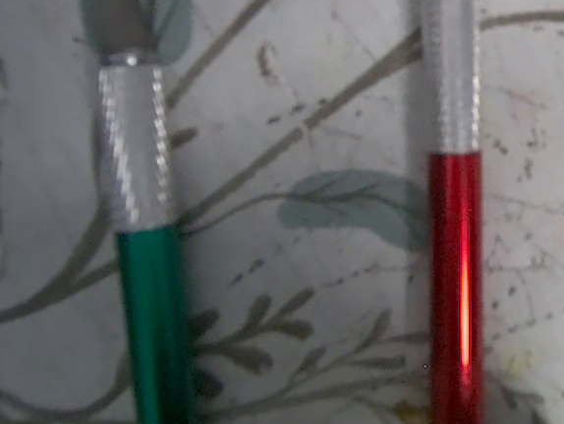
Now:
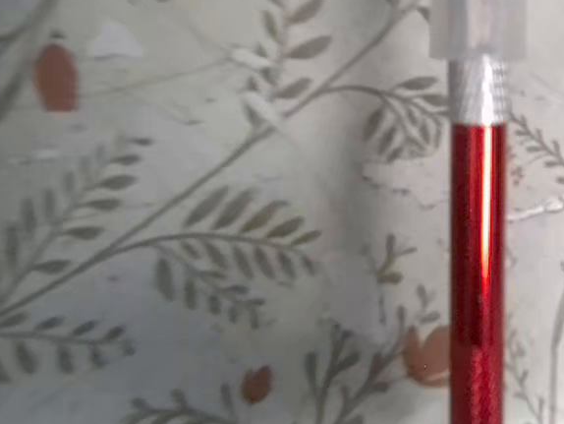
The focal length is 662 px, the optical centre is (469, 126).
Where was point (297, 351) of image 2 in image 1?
out of view
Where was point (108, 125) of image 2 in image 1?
out of view
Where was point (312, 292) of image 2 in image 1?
out of view
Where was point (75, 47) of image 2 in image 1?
out of view
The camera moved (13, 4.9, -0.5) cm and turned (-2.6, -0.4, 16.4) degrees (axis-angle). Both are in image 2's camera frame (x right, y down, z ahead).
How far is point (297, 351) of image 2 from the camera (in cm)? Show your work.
Same point in image 1: out of view, so can't triangulate
Depth by eye ~ 12.0 cm
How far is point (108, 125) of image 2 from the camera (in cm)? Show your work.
Same point in image 1: out of view, so can't triangulate
Depth by eye ~ 11.3 cm
